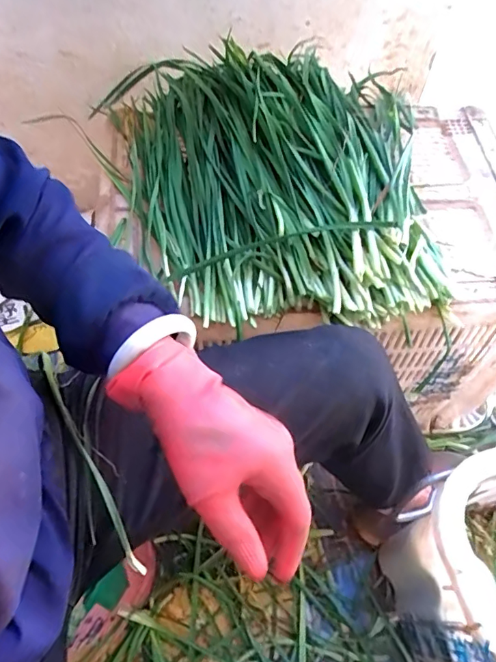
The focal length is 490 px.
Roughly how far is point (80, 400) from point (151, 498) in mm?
110

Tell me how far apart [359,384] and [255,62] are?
0.393 meters

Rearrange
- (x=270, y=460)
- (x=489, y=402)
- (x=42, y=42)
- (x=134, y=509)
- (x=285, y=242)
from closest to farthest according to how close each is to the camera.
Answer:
(x=270, y=460), (x=134, y=509), (x=285, y=242), (x=42, y=42), (x=489, y=402)

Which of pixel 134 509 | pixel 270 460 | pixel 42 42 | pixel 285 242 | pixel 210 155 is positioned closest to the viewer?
pixel 270 460

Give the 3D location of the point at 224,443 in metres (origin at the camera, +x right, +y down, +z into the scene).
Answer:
(-0.014, 0.065, 0.287)

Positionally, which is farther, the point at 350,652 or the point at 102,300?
the point at 350,652

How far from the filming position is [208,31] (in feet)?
2.050

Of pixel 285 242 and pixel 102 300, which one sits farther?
pixel 285 242

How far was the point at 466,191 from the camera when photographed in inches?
22.31

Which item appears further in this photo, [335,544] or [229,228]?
[335,544]

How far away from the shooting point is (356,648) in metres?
0.650

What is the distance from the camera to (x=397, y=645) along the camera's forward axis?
65.5cm

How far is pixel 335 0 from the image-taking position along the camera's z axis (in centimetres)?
57.6

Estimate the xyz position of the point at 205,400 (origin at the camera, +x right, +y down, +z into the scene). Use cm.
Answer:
(-2.6, 4.3, 30.1)

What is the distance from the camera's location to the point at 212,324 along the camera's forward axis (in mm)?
514

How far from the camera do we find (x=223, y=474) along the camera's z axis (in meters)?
0.283

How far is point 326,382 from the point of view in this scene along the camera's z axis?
442 millimetres

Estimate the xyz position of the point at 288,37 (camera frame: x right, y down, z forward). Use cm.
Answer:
(5.4, -39.1, 66.1)

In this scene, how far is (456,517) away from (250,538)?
24.8 centimetres

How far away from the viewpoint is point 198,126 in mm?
571

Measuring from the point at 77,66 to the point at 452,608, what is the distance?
79.8 centimetres

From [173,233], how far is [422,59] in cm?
39.4

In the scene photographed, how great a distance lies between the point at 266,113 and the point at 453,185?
0.228 m
